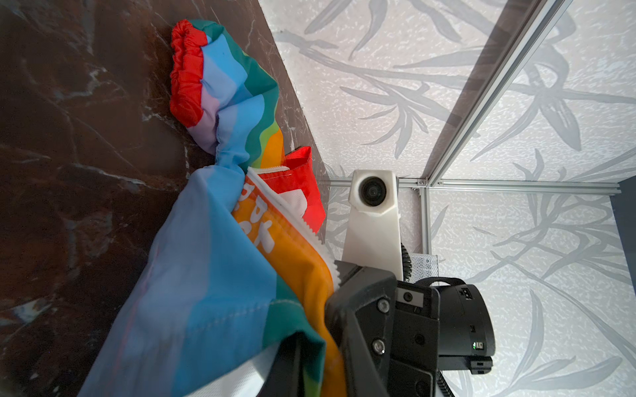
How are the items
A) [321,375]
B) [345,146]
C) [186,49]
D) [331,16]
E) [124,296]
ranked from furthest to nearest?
[345,146]
[331,16]
[186,49]
[124,296]
[321,375]

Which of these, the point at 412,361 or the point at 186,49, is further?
the point at 186,49

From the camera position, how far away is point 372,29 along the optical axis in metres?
0.38

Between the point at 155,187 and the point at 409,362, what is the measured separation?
21.6cm

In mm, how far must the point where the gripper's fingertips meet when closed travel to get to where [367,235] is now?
102

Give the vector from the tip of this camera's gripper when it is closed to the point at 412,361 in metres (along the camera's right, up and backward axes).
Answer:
(0.061, -0.046, -0.048)

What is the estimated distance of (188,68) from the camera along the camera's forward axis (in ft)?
0.59

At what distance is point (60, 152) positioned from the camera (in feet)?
0.40

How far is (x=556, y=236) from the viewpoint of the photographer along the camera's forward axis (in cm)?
74.5

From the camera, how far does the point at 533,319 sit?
696 mm

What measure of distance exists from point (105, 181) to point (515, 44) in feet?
1.71

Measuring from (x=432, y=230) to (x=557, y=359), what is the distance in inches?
18.43

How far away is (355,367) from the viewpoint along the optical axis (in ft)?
0.22

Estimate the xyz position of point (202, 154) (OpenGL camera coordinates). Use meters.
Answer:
(-0.115, 0.041, -0.226)

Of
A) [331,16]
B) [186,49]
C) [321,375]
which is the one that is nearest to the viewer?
[321,375]

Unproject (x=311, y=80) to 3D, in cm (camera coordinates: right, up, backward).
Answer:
(-1.2, 23.9, -48.5)

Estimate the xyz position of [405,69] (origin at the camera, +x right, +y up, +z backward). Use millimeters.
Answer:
(176, 237, -441)

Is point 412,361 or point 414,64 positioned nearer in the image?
point 412,361

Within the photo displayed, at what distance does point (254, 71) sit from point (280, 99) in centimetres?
12.5

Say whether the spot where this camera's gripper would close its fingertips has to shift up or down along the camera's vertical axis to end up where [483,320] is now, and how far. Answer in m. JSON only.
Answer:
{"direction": "down", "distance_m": 0.045}

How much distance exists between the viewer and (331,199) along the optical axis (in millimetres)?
948

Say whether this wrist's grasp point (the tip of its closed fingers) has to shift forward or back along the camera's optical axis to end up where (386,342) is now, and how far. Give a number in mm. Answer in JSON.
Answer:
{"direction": "forward", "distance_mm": 39}

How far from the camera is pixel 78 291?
131 mm

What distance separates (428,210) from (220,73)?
32.21 inches

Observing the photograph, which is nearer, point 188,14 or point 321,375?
point 321,375

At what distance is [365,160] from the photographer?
0.80 metres

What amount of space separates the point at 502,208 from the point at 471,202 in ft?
0.33
